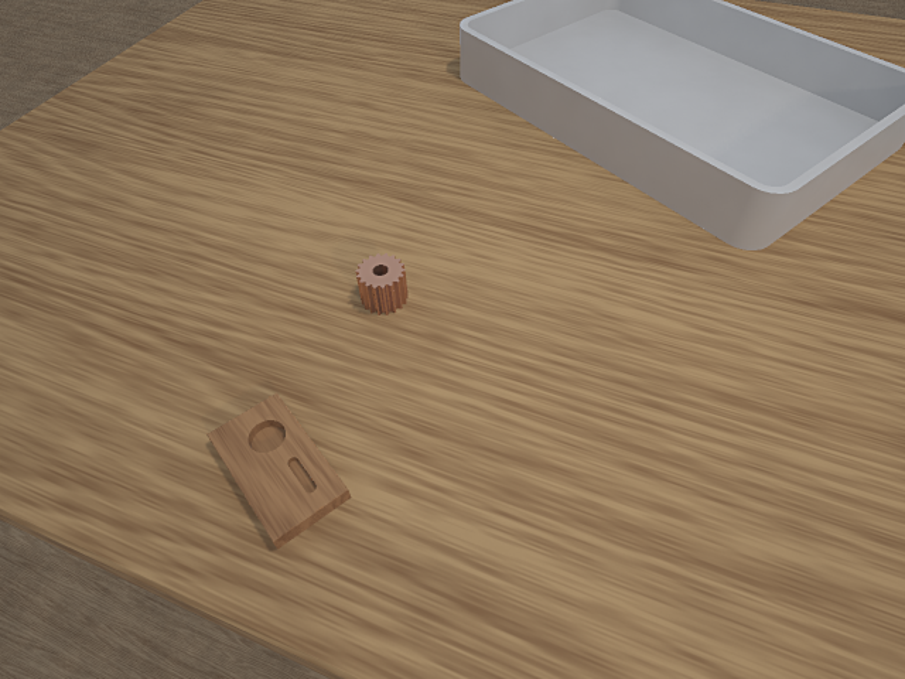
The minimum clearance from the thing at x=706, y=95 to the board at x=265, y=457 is 11.3 inches.
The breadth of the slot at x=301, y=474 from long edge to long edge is 0.2 inches.
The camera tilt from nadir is 39°.
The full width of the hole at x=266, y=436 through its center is 0.7 inches.
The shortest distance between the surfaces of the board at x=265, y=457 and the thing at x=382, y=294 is 3.0 inches.
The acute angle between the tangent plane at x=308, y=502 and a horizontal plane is 0°.
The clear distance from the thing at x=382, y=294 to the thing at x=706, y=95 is 7.4 inches.
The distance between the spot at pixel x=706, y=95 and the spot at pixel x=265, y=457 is 17.6 inches.
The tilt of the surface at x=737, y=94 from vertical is 90°.
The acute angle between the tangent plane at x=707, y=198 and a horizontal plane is 90°.
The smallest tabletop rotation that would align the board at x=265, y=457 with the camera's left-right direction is 51°.
